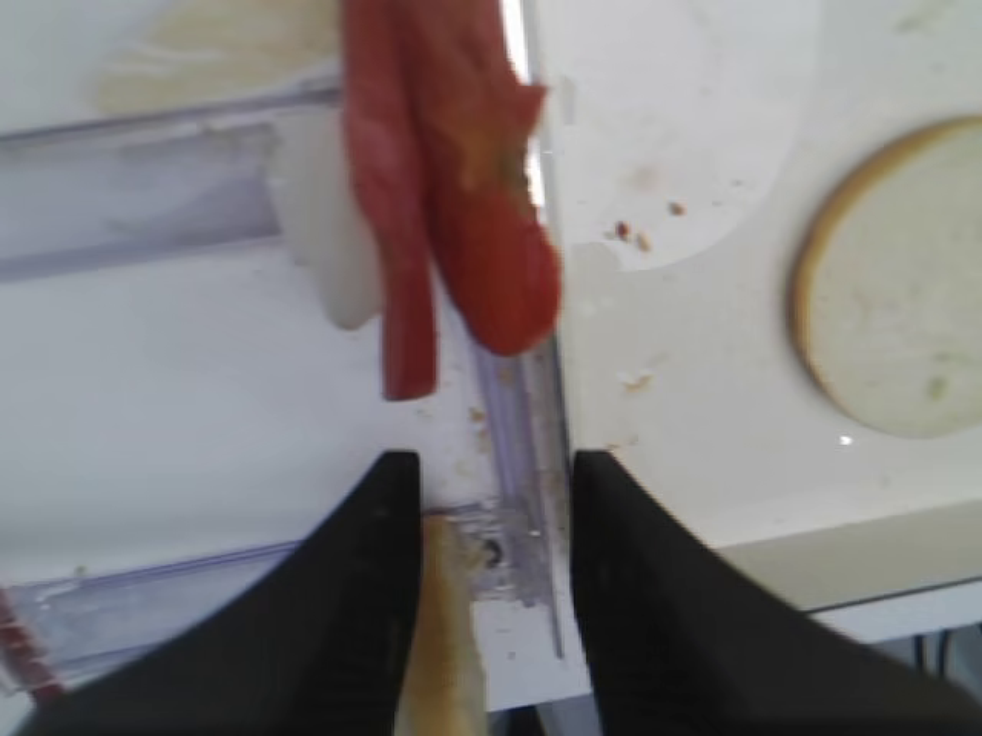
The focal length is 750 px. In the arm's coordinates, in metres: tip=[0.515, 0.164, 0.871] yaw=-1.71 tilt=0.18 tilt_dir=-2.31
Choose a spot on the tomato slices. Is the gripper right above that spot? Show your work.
Tomato slices: at (453, 184)
Where the gripper would land: (459, 348)
Offset right in the picture ≈ 0.000 m
Offset up in the picture ≈ 0.039 m
Picture right, in the arm's axes = (cos(yaw), sin(yaw)) = (cos(-1.71), sin(-1.71)) = (-0.139, -0.990)
Picture up, in the arm's axes = (-sin(yaw), cos(yaw)) = (0.990, -0.139)
Move = offset right * picture right + offset up * picture up = 0.000 * (-0.139, -0.990) + 0.039 * (0.990, -0.139) = (0.039, -0.005) m
New position = tip + move = (0.515, 0.164) + (0.039, -0.005) = (0.554, 0.159) m
Distance to move = sqrt(0.039^2 + (-0.005)^2) = 0.039 m
Lined up (within 0.02 m)? 0.039 >= 0.02, so no
